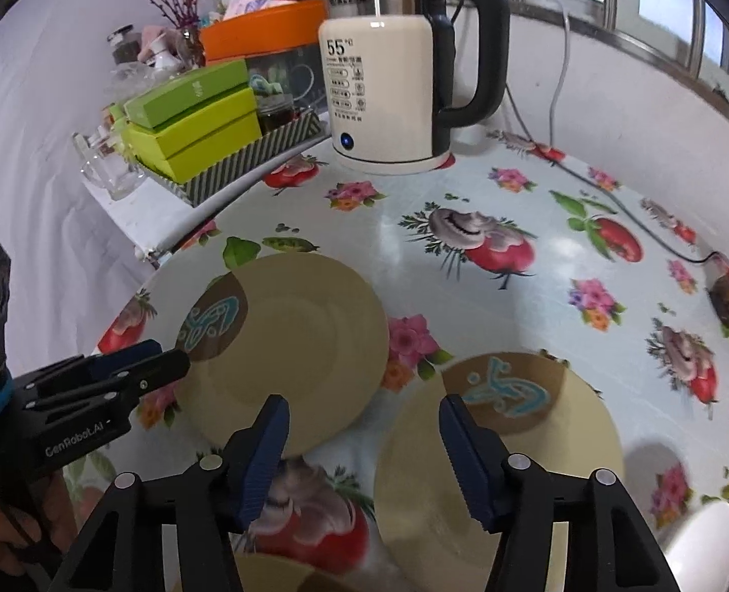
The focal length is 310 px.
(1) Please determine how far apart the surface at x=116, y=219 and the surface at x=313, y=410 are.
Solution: around 0.459 meters
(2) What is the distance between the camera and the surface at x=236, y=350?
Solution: around 0.199 meters
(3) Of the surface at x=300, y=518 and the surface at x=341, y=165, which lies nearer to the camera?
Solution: the surface at x=300, y=518
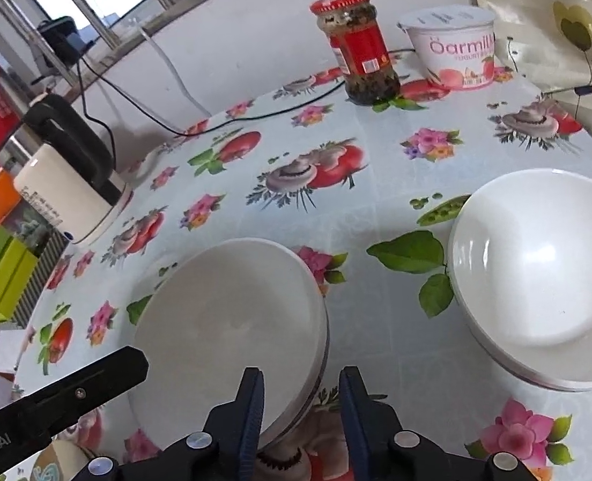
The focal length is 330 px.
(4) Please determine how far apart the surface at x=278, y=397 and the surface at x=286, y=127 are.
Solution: around 0.342 meters
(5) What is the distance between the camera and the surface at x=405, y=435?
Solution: around 0.072 meters
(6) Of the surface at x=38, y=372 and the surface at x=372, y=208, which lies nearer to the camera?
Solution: the surface at x=372, y=208
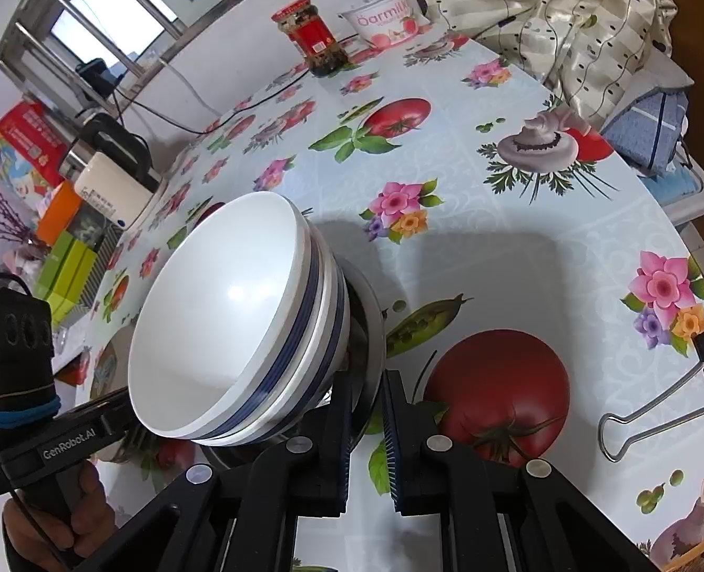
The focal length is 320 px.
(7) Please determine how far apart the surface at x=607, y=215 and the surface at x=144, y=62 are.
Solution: around 0.889 meters
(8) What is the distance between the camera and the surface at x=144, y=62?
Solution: around 0.511 meters
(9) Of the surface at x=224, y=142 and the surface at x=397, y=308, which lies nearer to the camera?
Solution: the surface at x=397, y=308
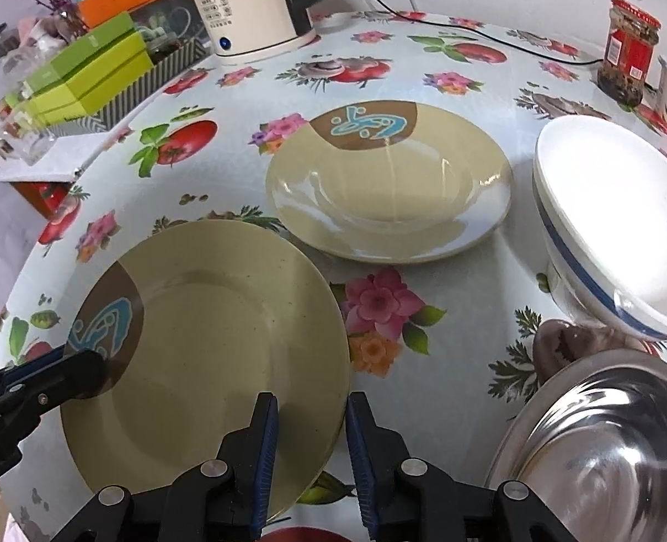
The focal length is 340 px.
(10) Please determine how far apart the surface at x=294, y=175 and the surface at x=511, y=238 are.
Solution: around 0.135 meters
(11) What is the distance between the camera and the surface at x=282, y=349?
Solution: around 0.135 meters
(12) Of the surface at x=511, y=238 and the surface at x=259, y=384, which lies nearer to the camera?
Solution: the surface at x=259, y=384
